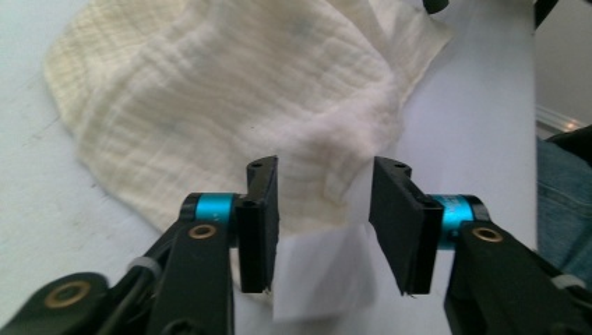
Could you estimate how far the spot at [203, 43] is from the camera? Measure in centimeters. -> 15.5
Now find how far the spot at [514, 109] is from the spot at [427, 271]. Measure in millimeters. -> 186
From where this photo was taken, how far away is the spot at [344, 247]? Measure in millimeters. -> 137
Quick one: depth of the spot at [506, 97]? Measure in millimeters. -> 212
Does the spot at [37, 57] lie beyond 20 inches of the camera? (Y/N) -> N
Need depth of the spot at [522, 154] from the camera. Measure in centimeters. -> 18.7
